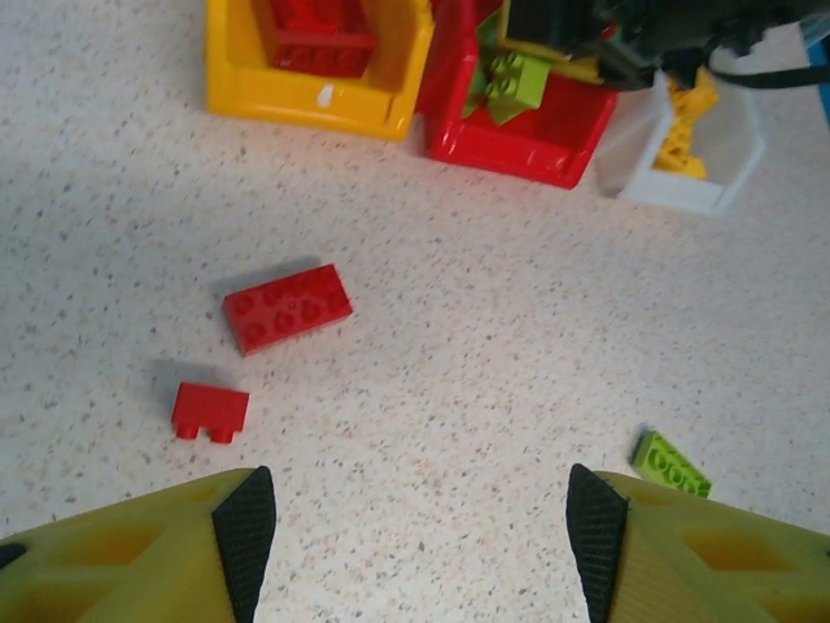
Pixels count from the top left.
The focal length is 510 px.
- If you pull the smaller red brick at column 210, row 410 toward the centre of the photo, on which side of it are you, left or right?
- Right.
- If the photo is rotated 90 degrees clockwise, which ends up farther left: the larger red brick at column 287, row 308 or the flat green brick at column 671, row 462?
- The flat green brick.
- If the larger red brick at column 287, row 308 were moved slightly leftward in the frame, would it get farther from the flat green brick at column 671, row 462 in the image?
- Yes.
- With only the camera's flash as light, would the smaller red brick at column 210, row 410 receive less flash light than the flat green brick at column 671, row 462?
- No.
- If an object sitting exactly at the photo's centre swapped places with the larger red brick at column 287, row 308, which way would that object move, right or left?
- Left.
